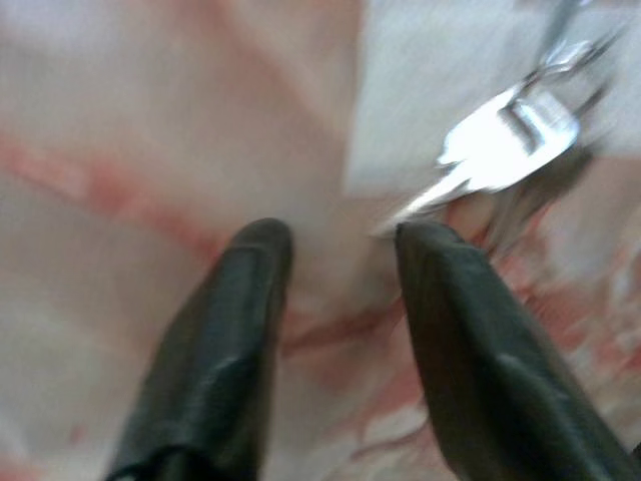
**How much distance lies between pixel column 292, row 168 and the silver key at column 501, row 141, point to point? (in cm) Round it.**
5 cm or so.

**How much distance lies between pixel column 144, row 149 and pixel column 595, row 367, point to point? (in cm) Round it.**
20 cm or so.

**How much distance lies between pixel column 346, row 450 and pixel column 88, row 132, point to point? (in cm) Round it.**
15 cm or so.

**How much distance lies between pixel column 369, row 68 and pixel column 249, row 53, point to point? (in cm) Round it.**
3 cm or so.

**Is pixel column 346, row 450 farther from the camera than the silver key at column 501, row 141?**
Yes.

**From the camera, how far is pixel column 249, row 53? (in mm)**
Roughly 86 mm.

